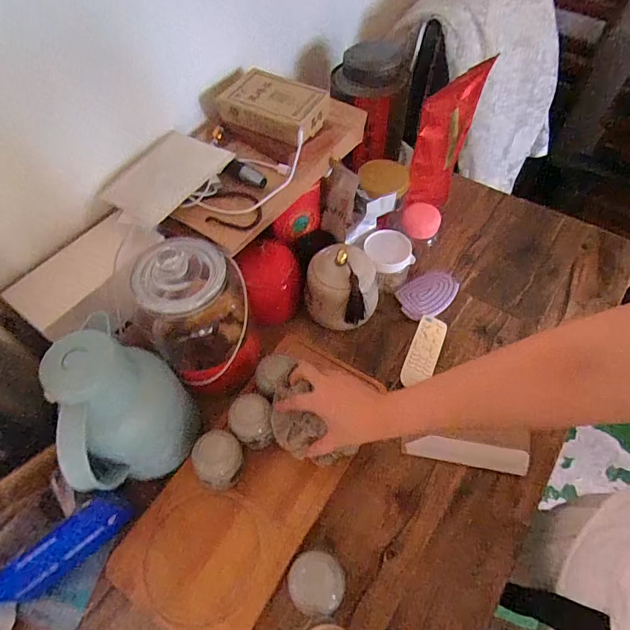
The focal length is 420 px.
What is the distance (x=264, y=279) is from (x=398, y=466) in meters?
0.347

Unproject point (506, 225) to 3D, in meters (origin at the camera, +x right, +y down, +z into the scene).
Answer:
(0.385, -0.180, 0.841)

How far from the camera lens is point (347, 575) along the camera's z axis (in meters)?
0.529

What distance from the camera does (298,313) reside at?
0.703 m

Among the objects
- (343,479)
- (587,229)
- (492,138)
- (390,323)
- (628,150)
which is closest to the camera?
(343,479)

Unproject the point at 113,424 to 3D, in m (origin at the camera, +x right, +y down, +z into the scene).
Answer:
(-0.230, 0.124, 0.477)

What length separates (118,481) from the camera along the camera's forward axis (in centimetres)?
48.4

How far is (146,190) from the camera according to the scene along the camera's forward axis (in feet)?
1.913

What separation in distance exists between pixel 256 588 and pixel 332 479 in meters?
0.160

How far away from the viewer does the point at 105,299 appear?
0.544m

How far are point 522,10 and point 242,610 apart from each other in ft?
3.758

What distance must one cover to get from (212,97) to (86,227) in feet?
0.925

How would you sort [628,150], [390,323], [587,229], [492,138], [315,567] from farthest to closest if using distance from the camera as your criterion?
[628,150]
[492,138]
[587,229]
[390,323]
[315,567]

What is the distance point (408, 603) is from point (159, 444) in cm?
37.0

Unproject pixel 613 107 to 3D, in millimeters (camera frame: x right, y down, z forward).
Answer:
(871, -606, 1221)

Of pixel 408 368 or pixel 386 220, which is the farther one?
pixel 386 220

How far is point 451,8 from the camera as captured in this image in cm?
81.8

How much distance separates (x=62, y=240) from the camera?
0.579m

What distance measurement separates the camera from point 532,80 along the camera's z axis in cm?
95.0

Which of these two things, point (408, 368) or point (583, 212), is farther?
point (583, 212)

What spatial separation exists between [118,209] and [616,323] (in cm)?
58.4

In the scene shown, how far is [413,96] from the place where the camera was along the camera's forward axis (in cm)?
84.6
